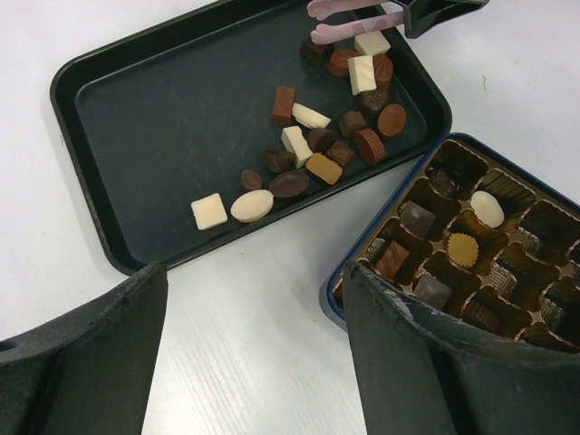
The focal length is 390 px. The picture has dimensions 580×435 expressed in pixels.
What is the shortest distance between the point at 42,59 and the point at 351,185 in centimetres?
35.8

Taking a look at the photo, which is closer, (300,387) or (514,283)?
(300,387)

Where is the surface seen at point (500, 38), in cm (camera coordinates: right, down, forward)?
(22.1, -18.9, 42.9)

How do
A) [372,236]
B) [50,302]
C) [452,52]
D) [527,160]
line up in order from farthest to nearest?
[452,52]
[527,160]
[50,302]
[372,236]

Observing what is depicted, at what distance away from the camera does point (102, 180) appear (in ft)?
1.202

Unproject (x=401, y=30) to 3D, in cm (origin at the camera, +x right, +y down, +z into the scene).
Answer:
(11.7, -20.0, 42.6)

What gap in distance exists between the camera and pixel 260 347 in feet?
1.090

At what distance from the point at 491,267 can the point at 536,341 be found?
6.1 centimetres

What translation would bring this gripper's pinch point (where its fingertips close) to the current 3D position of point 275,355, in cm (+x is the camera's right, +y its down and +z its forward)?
(0.1, 9.8, 18.2)

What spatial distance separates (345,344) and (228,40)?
330 mm

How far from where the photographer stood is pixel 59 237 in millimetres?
350

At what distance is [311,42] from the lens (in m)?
0.402

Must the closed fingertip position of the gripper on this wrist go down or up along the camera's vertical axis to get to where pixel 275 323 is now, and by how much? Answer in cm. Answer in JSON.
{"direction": "down", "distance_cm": 7.3}

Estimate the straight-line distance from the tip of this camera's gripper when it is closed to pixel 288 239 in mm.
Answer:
211

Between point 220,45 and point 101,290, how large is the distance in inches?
10.97

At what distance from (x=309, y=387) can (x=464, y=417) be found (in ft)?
0.932

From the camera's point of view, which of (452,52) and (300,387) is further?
(452,52)

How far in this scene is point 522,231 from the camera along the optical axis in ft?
1.169

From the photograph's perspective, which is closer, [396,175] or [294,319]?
[294,319]

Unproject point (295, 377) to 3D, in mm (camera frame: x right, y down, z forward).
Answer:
(4, 134, 327)

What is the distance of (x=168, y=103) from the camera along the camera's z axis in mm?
393

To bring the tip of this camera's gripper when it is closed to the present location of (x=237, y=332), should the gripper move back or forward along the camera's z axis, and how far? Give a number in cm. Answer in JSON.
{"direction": "forward", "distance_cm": 18.6}

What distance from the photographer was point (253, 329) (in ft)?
1.102

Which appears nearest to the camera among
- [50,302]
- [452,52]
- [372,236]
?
[372,236]

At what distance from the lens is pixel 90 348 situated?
0.248 feet

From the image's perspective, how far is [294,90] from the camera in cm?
38.5

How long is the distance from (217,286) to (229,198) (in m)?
0.083
